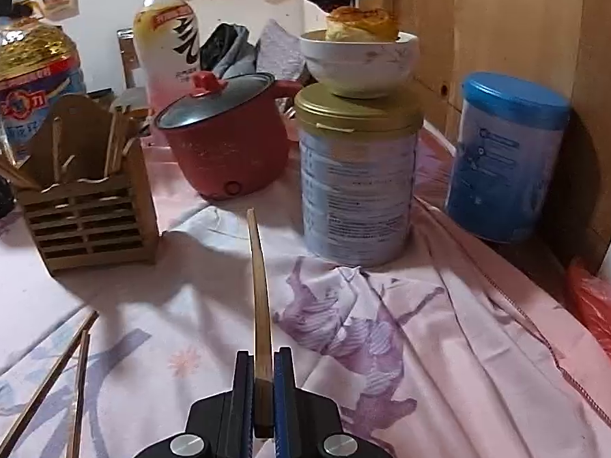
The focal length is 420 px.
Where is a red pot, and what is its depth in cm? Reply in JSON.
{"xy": [224, 132], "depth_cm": 49.1}
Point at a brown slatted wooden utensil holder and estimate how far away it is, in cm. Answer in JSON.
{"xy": [91, 218], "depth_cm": 43.4}
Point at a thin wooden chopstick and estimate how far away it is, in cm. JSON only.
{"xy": [11, 437], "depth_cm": 29.7}
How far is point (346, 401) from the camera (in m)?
0.319
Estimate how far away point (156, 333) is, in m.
0.393
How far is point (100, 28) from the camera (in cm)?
221.1
